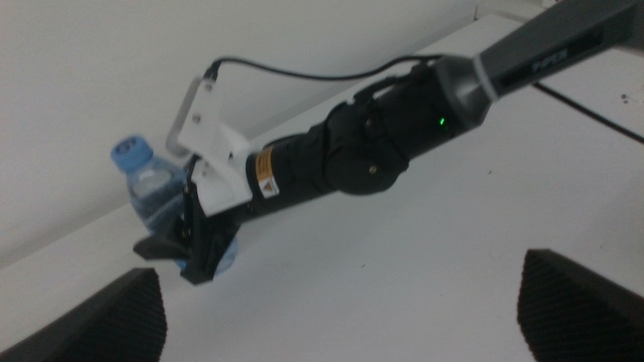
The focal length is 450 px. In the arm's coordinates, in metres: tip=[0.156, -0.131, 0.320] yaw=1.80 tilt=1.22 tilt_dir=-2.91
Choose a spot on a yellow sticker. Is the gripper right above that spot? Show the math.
Yellow sticker: pixel (264, 172)
Spot straight below the gripper: below the image
Error right in the image ≈ -0.054 m
Error up in the image ≈ 0.220 m
Image right, in the arm's axes = (cos(yaw), sin(yaw)) = (cos(1.80), sin(1.80)) = (-0.227, 0.974)
Image up, in the arm's axes = (-sin(yaw), cos(yaw)) = (-0.974, -0.227)
Move = error right × image right + error up × image up = -0.054 × (-0.227, 0.974) + 0.220 × (-0.974, -0.227) = (-0.202, -0.103) m
Target = tip + move = (0.156, -0.131) + (-0.202, -0.103) = (-0.046, -0.234) m
Distance to move = √((-0.202)² + (-0.103)²) = 0.227 m
Lined up (within 0.02 m)? 0.227 ≥ 0.02, so no
